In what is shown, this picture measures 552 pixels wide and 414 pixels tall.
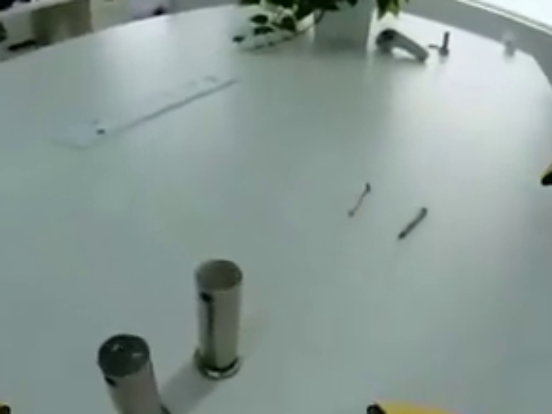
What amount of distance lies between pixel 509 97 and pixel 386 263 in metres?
0.70

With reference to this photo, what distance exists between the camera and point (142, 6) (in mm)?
3296

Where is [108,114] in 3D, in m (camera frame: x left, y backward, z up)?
(0.200, -0.453, 0.117)

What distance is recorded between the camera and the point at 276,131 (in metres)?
0.44

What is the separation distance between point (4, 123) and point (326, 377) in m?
0.49

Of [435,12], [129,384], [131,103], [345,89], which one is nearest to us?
[129,384]

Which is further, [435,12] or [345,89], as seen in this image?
[435,12]

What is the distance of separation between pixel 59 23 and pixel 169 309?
11.581 ft

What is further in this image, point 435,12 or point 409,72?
point 435,12

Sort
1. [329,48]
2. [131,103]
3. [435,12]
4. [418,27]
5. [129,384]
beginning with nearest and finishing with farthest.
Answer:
[129,384] → [131,103] → [329,48] → [418,27] → [435,12]

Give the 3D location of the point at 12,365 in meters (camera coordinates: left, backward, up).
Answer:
(0.140, -0.171, -0.087)

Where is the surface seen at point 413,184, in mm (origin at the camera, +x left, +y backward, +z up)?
(-133, -372, 23)

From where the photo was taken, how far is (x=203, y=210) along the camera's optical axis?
0.30m

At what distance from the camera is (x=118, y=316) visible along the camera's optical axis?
21.2 centimetres

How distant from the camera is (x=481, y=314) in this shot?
244mm

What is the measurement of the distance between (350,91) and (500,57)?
100.8cm

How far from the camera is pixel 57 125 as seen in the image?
42.2 centimetres

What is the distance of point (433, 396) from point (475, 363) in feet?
0.13

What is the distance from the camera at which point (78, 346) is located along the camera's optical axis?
19.0 cm

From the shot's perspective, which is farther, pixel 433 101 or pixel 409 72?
pixel 409 72

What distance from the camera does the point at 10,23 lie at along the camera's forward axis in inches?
126.64

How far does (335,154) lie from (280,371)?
10.07 inches

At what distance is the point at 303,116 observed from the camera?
47.9 centimetres
